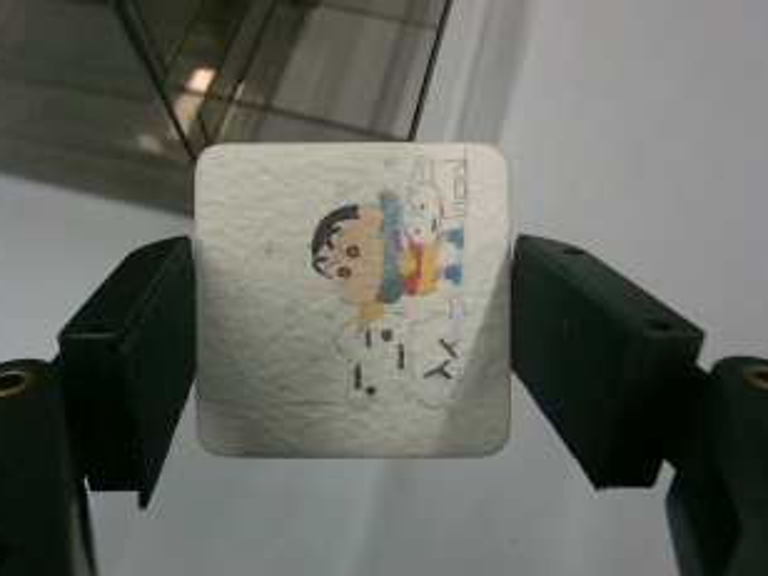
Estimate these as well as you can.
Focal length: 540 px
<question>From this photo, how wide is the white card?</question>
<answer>2.2 inches wide.</answer>
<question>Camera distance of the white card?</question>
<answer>Roughly 3.8 inches.</answer>
